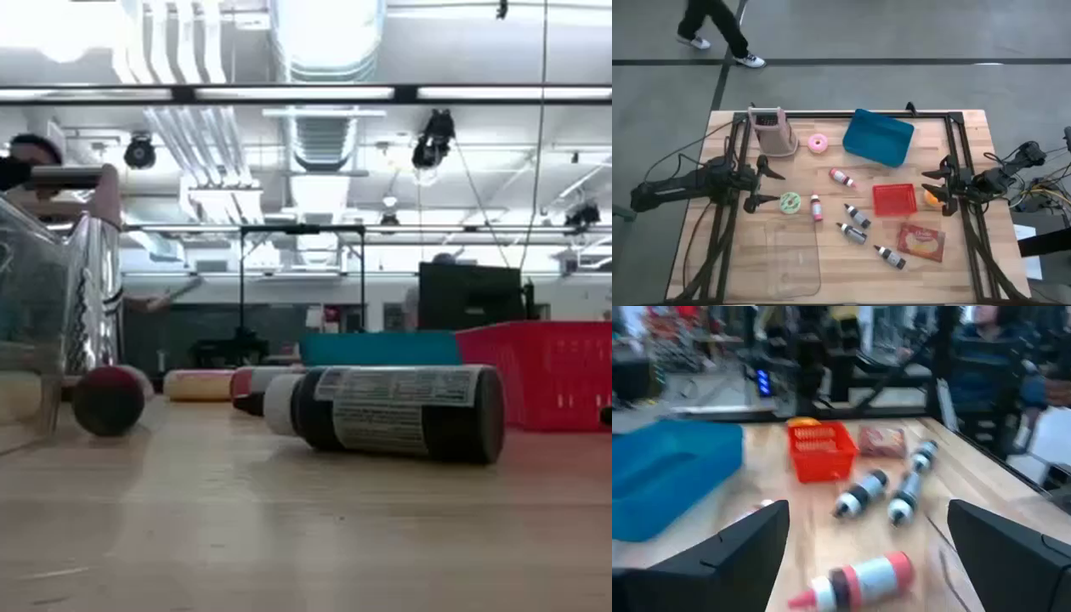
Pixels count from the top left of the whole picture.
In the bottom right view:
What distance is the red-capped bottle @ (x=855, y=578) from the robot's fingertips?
approximately 0.166 m
